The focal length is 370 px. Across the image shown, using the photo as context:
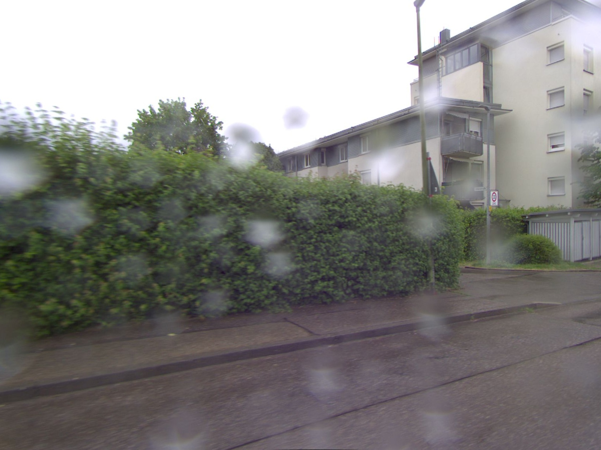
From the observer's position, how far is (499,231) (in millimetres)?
16366

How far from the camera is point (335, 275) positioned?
664 centimetres

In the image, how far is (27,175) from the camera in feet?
15.0

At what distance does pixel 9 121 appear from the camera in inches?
180

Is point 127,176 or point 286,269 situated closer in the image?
point 127,176

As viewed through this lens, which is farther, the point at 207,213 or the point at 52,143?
the point at 207,213

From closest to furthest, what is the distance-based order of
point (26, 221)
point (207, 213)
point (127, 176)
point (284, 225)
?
1. point (26, 221)
2. point (127, 176)
3. point (207, 213)
4. point (284, 225)

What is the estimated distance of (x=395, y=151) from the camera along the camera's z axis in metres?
25.1

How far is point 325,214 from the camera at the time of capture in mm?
6600

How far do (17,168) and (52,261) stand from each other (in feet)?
3.75

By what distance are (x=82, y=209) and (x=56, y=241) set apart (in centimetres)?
47

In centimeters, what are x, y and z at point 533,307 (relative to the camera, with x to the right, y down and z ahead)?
(460, 156, 706)

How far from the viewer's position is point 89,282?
16.1 ft

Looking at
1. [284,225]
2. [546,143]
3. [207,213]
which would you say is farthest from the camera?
[546,143]

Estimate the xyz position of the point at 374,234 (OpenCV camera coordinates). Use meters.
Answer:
(1.44, 0.18, 7.12)

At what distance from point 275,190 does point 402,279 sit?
3319 millimetres

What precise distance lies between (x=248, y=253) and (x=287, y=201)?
3.61ft

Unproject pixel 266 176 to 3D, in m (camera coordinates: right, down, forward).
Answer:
(-0.56, -0.77, 6.18)

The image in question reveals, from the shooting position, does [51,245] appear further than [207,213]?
No

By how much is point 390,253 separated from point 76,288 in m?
5.25

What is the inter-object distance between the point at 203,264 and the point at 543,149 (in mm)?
25539

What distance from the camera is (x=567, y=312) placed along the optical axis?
21.3 feet

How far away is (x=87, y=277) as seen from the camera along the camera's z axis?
498 centimetres
